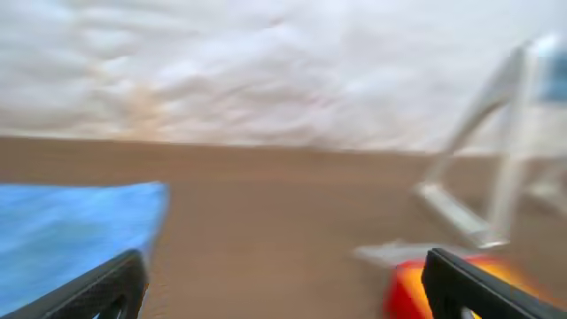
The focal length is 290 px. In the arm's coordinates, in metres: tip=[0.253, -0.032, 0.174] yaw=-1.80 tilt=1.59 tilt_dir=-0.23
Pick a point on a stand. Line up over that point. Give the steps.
Stand: at (507, 184)
Where the gripper would land: below the image
Gap right in the image: about 0.306 m
Gap up in the image: about 0.282 m
Image right, in the arm's axes = (cos(yaw), sin(yaw)) = (cos(-1.80), sin(-1.80)) = (-0.227, -0.974)
Image up, in the arm's axes = (-sin(yaw), cos(yaw)) = (0.974, -0.227)
Move = gap right * image right + gap up * image up = 0.306 * (-0.227, -0.974) + 0.282 * (0.974, -0.227) = (0.205, -0.362) m
Goal = tip + move = (0.253, -0.032) + (0.205, -0.362) = (0.458, -0.394) m
Distance to move = sqrt(0.205^2 + (-0.362)^2) = 0.416 m
Lined up before the move (within 0.02 m)? 0.416 >= 0.02, so no
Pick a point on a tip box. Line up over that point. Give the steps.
Tip box: at (409, 288)
Where the gripper would land: below the image
Gap right in the image: about 0.131 m
Gap up in the image: about 0.122 m
Image right, in the arm's axes = (cos(yaw), sin(yaw)) = (cos(-1.80), sin(-1.80)) = (-0.227, -0.974)
Image up, in the arm's axes = (-sin(yaw), cos(yaw)) = (0.974, -0.227)
Move = gap right * image right + gap up * image up = 0.131 * (-0.227, -0.974) + 0.122 * (0.974, -0.227) = (0.089, -0.155) m
Goal = tip + move = (0.253, -0.032) + (0.089, -0.155) = (0.342, -0.187) m
Distance to move = sqrt(0.089^2 + (-0.155)^2) = 0.179 m
Lined up before the move (within 0.02 m)? 0.179 >= 0.02, so no
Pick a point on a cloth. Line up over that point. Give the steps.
Cloth: at (61, 231)
Where the gripper would land: below the image
Gap right in the image: about -0.248 m
Gap up in the image: about 0.178 m
Image right, in the arm's axes = (cos(yaw), sin(yaw)) = (cos(-1.80), sin(-1.80)) = (-0.227, -0.974)
Image up, in the arm's axes = (-sin(yaw), cos(yaw)) = (0.974, -0.227)
Move = gap right * image right + gap up * image up = -0.248 * (-0.227, -0.974) + 0.178 * (0.974, -0.227) = (0.230, 0.201) m
Goal = tip + move = (0.253, -0.032) + (0.230, 0.201) = (0.483, 0.169) m
Distance to move = sqrt(0.230^2 + 0.201^2) = 0.305 m
Lined up before the move (within 0.02 m)? 0.305 >= 0.02, so no
